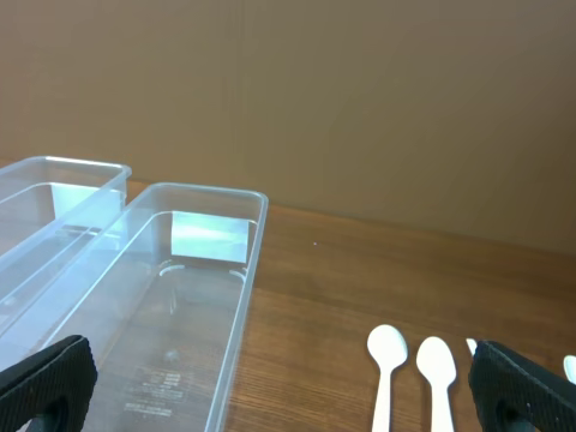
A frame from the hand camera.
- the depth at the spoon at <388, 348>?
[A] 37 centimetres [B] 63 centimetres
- A
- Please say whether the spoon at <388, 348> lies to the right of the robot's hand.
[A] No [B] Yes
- B
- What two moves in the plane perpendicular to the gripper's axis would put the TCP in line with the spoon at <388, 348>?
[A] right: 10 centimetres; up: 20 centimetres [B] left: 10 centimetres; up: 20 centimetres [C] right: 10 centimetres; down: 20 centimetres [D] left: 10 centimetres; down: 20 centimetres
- C
